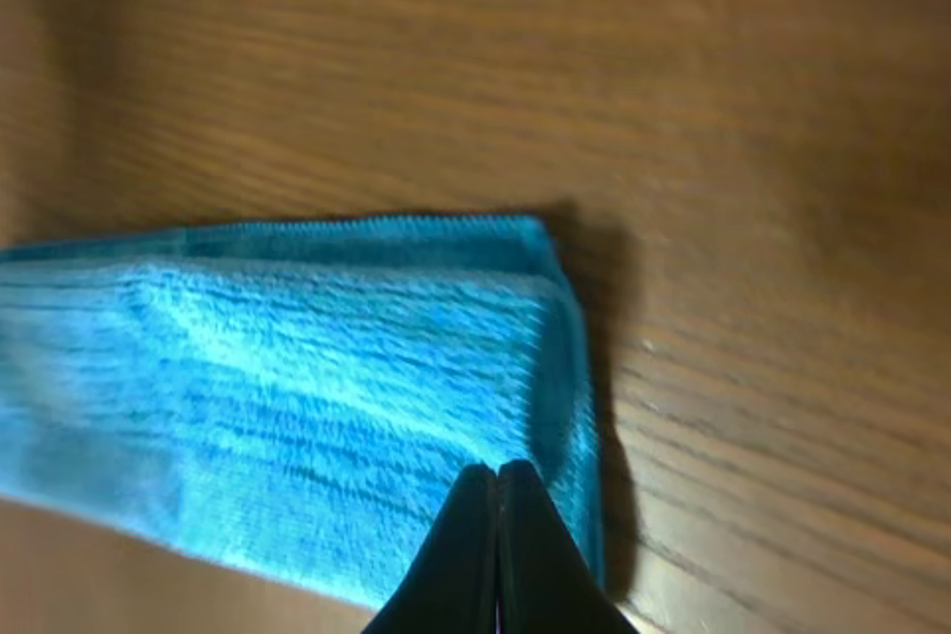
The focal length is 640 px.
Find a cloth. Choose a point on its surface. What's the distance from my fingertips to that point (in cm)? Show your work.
Where the fingertips would meet: pixel (487, 511), depth ≈ 9.5 cm
Cloth: pixel (232, 388), depth ≈ 21.7 cm
Forward = object depth - fingertip depth = 21.7 - 9.5 = 12.2 cm
Right of the fingertips ≈ -8.7 cm
Down from the fingertips ≈ 0.3 cm
Distance = √(forward² + right² + down²) = √(12.2² + (-8.7)² + 0.3²) = 15.0 cm
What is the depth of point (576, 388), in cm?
16.6
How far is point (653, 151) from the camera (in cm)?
15.6
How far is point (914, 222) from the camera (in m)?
0.131
